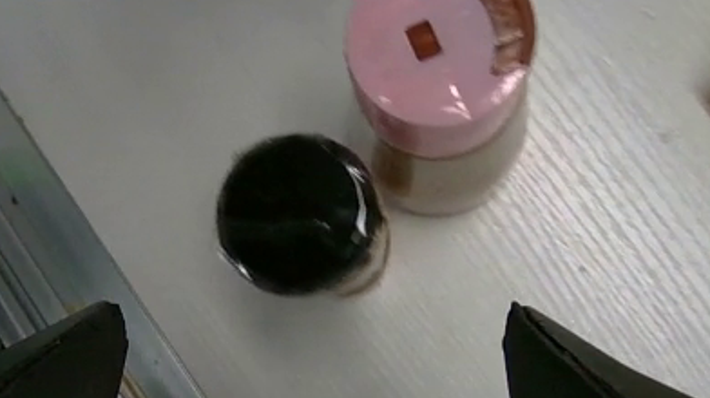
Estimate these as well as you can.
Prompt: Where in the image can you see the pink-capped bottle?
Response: x=437, y=53

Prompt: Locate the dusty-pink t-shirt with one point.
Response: not in frame

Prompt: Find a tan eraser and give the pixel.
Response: no tan eraser in view

